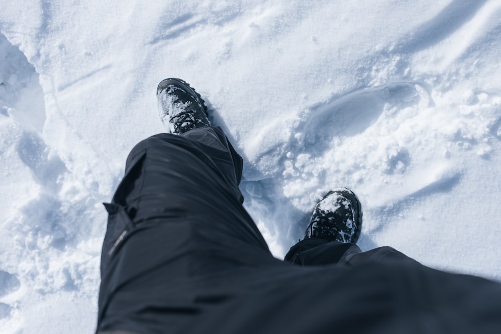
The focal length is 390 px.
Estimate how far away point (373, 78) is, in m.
0.864
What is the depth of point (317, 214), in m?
0.894
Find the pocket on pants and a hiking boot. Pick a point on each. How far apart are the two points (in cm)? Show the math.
Pocket on pants: at (115, 228), depth: about 56.7 cm
Hiking boot: at (336, 217), depth: about 88.6 cm
Gap in the image plane: about 39.6 cm
Depth gap = 88.6 - 56.7 = 31.9 cm
Straight-line distance = sqrt(gap in the image plane^2 + depth gap^2) = sqrt(39.6^2 + 31.9^2) = 50.9 cm
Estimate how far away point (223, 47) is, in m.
0.894
